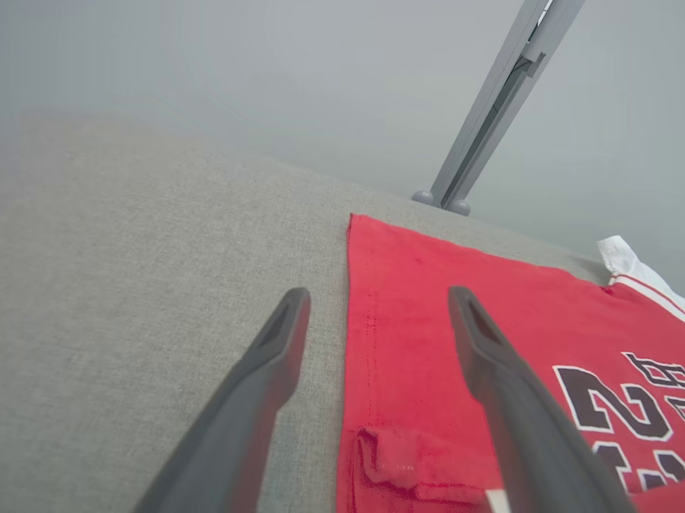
camera-to-pixel (255, 175) minus camera-to-pixel (212, 262)?
9.2 cm
camera-to-pixel (383, 232) minus camera-to-pixel (217, 474)?
21.8 cm
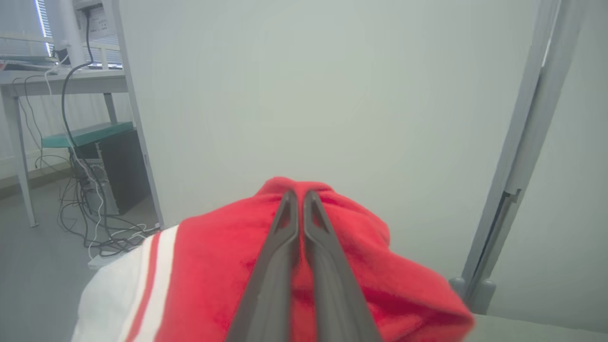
camera-to-pixel (179, 130) minus camera-to-pixel (312, 15)?
22.0 cm
camera-to-pixel (227, 191) minus camera-to-pixel (258, 13)?
22.6 cm
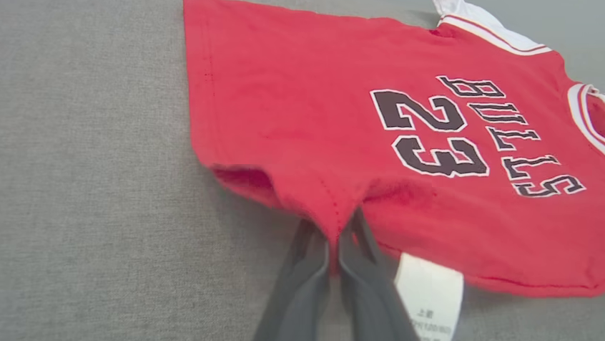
camera-to-pixel (319, 94) minus camera-to-pixel (85, 192)?
7.1 cm
camera-to-pixel (591, 51) minus camera-to-pixel (97, 95)?
24.0 cm
